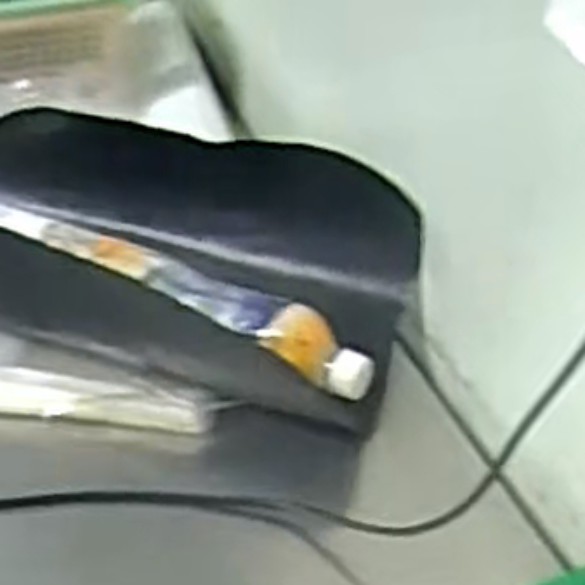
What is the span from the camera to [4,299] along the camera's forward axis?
87.5 cm

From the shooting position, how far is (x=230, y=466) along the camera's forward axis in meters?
0.849

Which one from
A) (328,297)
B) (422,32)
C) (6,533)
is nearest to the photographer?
(6,533)

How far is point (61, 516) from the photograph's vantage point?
790mm

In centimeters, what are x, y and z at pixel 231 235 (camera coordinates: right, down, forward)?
(-4.5, -4.2, 95.2)

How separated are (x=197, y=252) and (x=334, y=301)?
11.6 centimetres

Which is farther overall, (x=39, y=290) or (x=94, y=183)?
(x=94, y=183)

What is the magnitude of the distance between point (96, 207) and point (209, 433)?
0.712 feet

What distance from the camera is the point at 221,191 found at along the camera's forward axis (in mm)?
943

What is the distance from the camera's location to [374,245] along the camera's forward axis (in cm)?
93.2

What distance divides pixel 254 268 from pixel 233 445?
6.05 inches

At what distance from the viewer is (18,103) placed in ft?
3.358

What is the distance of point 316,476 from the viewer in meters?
0.832

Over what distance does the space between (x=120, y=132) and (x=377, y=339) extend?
9.63 inches

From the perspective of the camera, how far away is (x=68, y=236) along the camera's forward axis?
0.864 m

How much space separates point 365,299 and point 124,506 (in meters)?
0.236

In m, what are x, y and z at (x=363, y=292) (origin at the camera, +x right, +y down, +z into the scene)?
(0.051, 0.000, 0.911)

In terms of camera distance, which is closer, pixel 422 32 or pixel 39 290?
pixel 39 290

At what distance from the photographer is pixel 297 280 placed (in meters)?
0.923

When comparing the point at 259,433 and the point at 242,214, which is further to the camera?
the point at 242,214

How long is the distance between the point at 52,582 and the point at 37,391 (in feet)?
0.500

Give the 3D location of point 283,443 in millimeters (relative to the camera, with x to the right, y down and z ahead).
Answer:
(-6, 100, 840)

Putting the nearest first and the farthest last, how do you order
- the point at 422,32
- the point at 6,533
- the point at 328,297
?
the point at 6,533 → the point at 328,297 → the point at 422,32
